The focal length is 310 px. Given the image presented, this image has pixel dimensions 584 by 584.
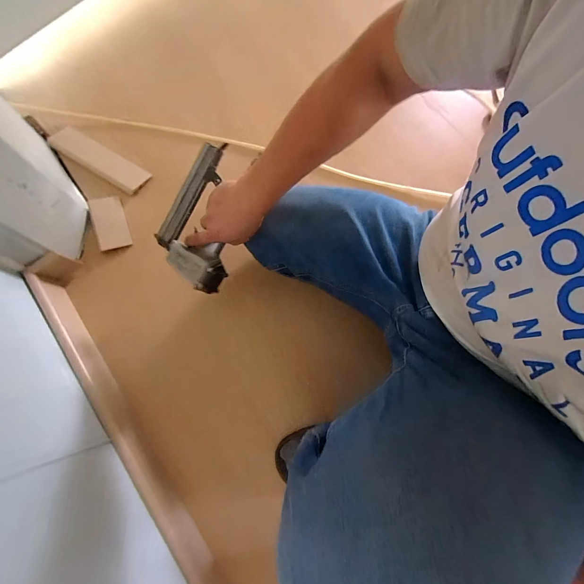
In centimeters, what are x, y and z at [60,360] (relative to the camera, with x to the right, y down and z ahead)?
(-44.0, 13.0, 58.1)

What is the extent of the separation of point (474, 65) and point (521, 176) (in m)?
0.11

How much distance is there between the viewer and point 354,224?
1.612ft

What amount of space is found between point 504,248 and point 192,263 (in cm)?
45.3

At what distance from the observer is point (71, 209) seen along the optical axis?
0.65m

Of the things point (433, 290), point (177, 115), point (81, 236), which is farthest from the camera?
point (177, 115)

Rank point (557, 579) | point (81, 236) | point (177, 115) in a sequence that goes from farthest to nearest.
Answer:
point (177, 115) → point (81, 236) → point (557, 579)

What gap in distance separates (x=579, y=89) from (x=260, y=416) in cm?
61.6

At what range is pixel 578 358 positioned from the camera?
0.624ft

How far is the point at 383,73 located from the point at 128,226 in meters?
0.61

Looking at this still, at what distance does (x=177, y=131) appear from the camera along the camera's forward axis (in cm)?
76.5

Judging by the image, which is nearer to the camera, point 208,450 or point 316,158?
point 316,158

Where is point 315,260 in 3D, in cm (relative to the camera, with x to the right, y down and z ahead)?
(4.0, -5.4, 51.9)

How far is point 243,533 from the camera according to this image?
0.52m

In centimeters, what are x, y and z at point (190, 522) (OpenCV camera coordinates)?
(-17.4, 39.6, 52.4)

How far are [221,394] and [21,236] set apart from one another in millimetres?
464

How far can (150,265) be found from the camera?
649mm

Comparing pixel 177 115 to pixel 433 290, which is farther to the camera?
pixel 177 115

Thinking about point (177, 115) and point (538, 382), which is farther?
point (177, 115)

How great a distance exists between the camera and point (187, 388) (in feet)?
2.04

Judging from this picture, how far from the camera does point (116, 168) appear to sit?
28.66 inches

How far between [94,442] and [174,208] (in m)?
0.42

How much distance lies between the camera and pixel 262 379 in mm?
645
